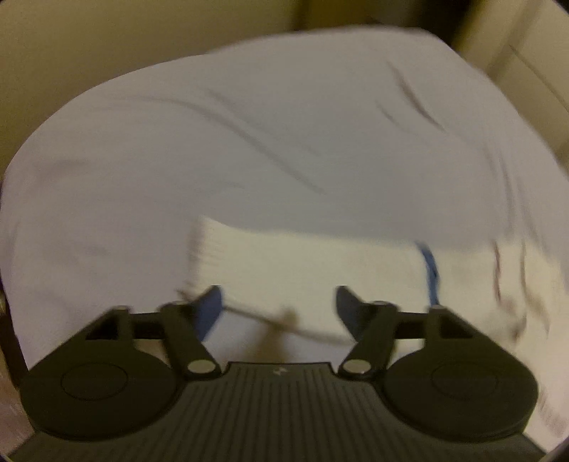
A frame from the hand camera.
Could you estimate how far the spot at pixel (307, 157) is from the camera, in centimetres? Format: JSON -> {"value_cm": 29.1}
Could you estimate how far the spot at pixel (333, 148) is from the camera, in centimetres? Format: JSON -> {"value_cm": 30.8}
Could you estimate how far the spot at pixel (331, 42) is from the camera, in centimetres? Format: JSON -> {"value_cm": 43.0}
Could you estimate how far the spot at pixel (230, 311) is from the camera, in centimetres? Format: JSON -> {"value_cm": 20.6}
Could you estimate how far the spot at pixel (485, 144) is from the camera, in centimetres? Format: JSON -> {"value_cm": 40.2}
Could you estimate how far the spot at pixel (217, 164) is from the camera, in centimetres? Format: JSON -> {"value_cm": 25.0}
